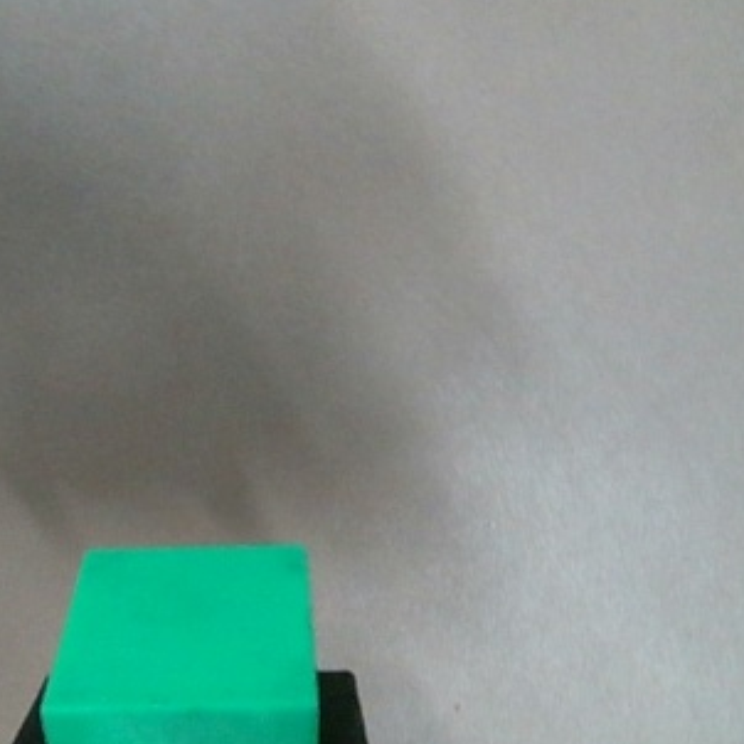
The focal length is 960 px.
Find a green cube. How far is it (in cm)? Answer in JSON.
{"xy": [183, 686], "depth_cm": 12.5}
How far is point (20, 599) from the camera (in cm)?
22.0
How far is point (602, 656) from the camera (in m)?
0.208
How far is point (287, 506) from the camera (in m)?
0.213
